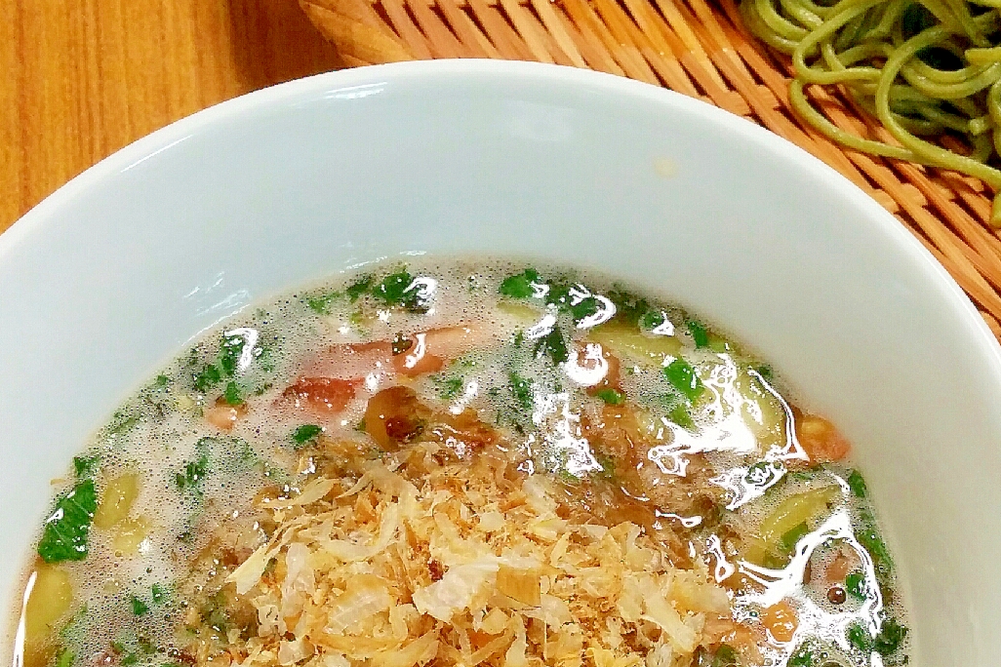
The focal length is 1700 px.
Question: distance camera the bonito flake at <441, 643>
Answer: roughly 18.8 cm

